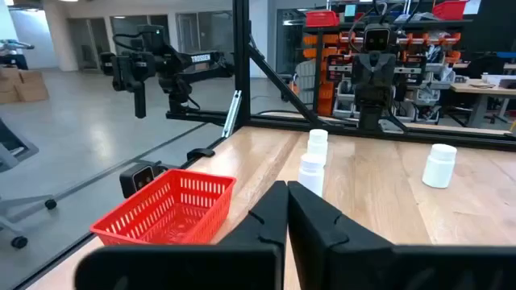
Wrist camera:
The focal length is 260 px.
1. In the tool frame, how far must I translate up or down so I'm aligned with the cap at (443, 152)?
down by 10.7 cm
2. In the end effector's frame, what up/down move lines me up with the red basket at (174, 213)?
down by 17.5 cm
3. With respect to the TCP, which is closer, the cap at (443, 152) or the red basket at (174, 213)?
the red basket
